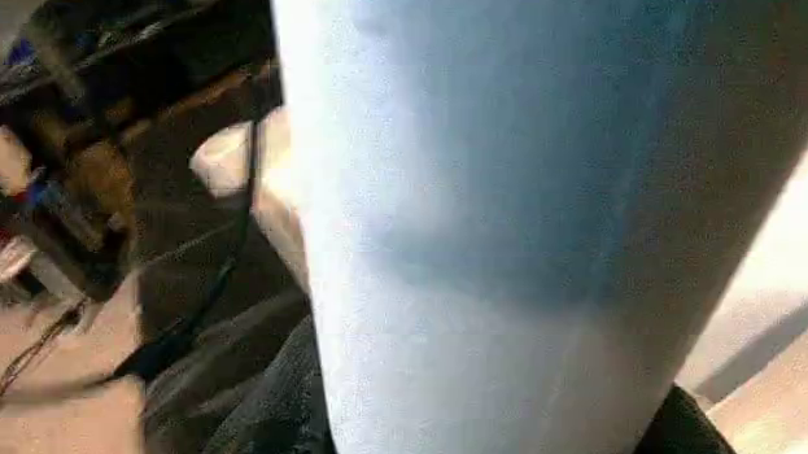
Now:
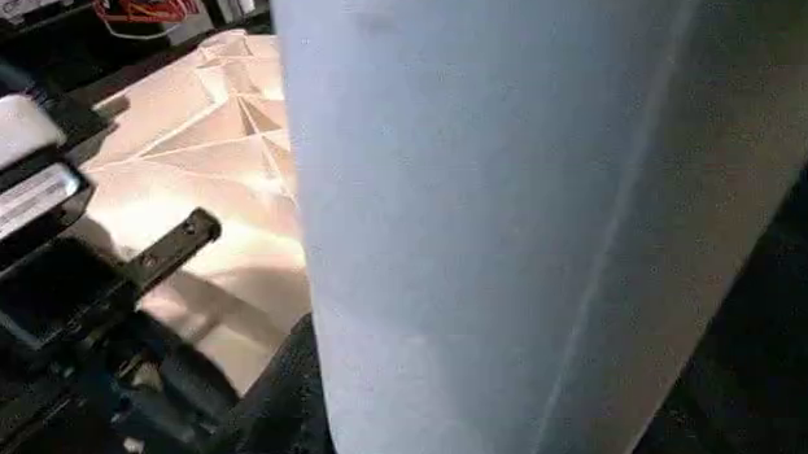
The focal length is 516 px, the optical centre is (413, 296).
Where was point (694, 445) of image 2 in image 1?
on the gripper
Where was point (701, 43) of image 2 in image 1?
on the gripper
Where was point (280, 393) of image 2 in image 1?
on the gripper
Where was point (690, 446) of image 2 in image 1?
on the gripper
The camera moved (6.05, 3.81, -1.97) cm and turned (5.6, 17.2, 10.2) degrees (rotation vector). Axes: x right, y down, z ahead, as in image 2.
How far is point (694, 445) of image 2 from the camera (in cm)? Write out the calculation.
Same point in image 1: it moves with the camera, so can't triangulate
Depth: about 7.1 cm
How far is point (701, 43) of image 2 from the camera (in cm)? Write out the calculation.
Same point in image 1: it moves with the camera, so can't triangulate
Depth: about 3.5 cm
